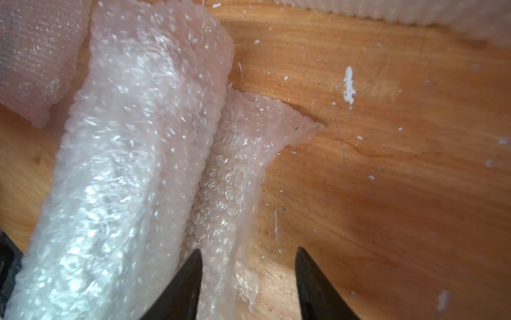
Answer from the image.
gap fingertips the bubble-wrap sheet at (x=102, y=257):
0.082 meters.
